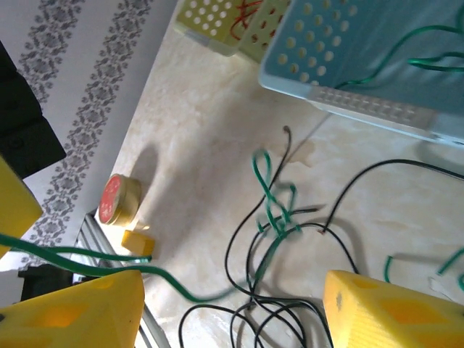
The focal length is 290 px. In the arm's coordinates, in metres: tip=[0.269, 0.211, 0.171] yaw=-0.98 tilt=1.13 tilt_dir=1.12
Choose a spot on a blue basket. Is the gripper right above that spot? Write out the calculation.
Blue basket: at (330, 43)
Where the gripper would land: (402, 297)
Error right in the picture ≈ 0.002 m
Error up in the picture ≈ 0.213 m
Picture right, in the arm's axes = (cos(yaw), sin(yaw)) = (cos(-0.98), sin(-0.98)) = (0.557, -0.830)
Picture up, in the arm's axes = (-sin(yaw), cos(yaw)) = (0.830, 0.557)
Move = error right × picture right + error up × picture up = 0.002 × (0.557, -0.830) + 0.213 × (0.830, 0.557) = (0.178, 0.117) m
Goal = tip + move = (0.269, 0.211) + (0.178, 0.117) = (0.447, 0.328) m
Distance to move = √(0.178² + 0.117²) = 0.213 m
Lined up (within 0.02 m)? 0.213 ≥ 0.02, so no
